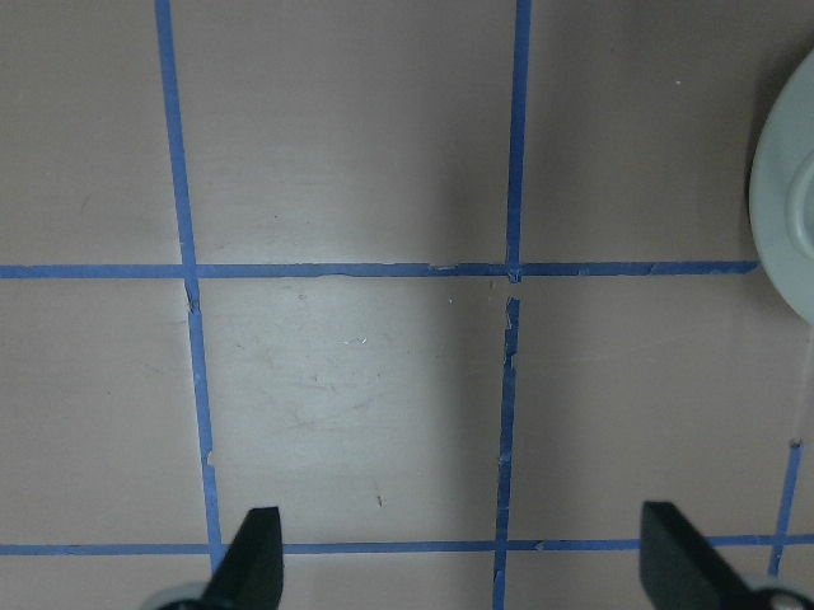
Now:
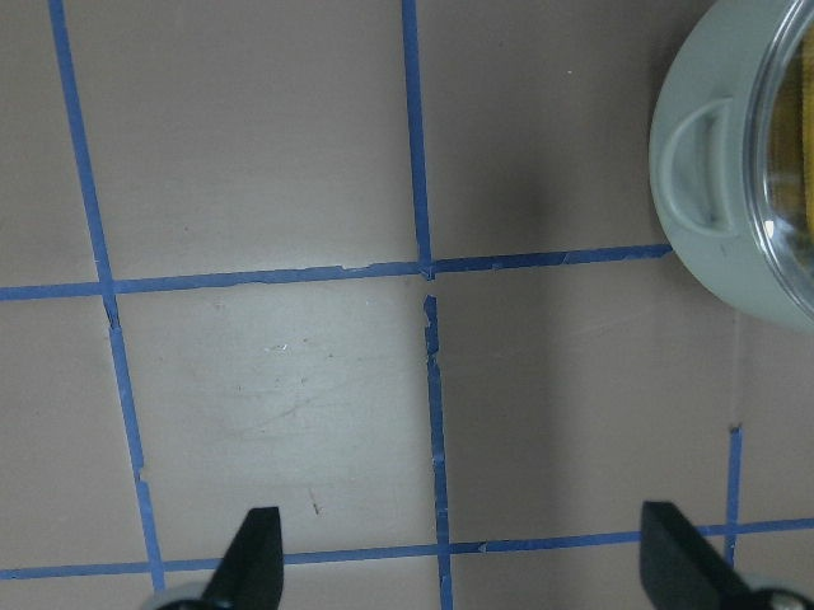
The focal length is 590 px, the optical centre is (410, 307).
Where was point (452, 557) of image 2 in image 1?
[508, 553]
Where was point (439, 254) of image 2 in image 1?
[527, 258]
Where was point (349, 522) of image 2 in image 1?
[411, 515]
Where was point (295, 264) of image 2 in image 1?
[383, 259]
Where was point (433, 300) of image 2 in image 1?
[516, 303]
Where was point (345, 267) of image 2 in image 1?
[432, 265]
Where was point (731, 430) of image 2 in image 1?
[792, 445]
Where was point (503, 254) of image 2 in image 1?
[590, 262]
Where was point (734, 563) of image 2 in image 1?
[775, 571]
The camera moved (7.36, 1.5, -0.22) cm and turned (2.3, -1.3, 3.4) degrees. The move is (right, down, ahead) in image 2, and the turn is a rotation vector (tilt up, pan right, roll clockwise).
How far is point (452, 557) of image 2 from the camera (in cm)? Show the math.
Same point in image 1: (508, 553)
Lens distortion: small
Corrected for the turn = (508, 553) rotated by (-2.3, 1.3, -3.4) degrees = (539, 576)
Parallax in x = 539 − 452 = 87 px
Pixels from centre = 539 − 410 = 129 px
Depth = (focal length × move right − pixels from centre × move ahead) ÷ parallax = (590 × 7.36 − 129 × (-0.22)) ÷ 87 = (4342.4 − (-28.38)) ÷ 87 = 4370.78 ÷ 87 = 50.2 cm
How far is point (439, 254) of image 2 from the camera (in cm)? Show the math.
Same point in image 1: (527, 258)
Lens distortion: small
Corrected for the turn = (527, 258) rotated by (-2.3, 1.3, -3.4) degrees = (538, 274)
Parallax in x = 538 − 439 = 99 px
Pixels from centre = 538 − 410 = 128 px
Depth = (focal length × move right − pixels from centre × move ahead) ÷ parallax = (590 × 7.36 − 128 × (-0.22)) ÷ 99 = (4342.4 − (-28.16)) ÷ 99 = 4370.56 ÷ 99 = 44.1 cm
